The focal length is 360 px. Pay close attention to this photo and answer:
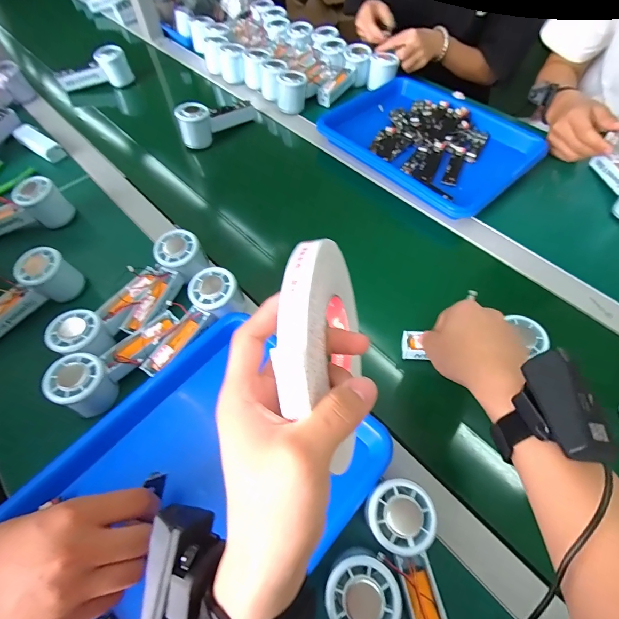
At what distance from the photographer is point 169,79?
1.011 metres

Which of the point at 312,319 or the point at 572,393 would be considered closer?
the point at 312,319

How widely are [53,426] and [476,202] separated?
72.0 centimetres

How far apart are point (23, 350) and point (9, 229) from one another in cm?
20.3

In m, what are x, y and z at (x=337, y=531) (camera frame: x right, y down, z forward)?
(0.026, 0.203, 0.326)

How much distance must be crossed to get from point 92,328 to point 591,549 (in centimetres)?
47.6

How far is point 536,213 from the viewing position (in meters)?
0.604

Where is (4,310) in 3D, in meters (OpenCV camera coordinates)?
(-0.391, 0.002, 0.457)

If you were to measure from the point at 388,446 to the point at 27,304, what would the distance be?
1.594ft

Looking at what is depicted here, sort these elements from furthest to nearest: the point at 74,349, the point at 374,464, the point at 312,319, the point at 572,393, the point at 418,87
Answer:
the point at 418,87
the point at 74,349
the point at 374,464
the point at 572,393
the point at 312,319

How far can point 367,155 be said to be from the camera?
2.040 feet

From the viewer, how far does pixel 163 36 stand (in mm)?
909

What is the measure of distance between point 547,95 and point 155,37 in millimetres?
923

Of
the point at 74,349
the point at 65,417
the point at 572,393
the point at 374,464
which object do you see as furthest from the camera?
the point at 65,417

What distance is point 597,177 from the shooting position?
60.1cm

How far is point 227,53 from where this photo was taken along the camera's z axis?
0.753 m

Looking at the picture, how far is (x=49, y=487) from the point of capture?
352 millimetres

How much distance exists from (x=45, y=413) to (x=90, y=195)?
0.368 metres

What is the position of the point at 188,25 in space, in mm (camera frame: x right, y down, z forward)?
(-292, -684, 859)

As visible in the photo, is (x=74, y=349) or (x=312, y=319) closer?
(x=312, y=319)

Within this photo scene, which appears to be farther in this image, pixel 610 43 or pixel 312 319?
pixel 610 43

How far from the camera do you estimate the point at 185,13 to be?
84.9 centimetres

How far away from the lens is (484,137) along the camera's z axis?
2.118 ft
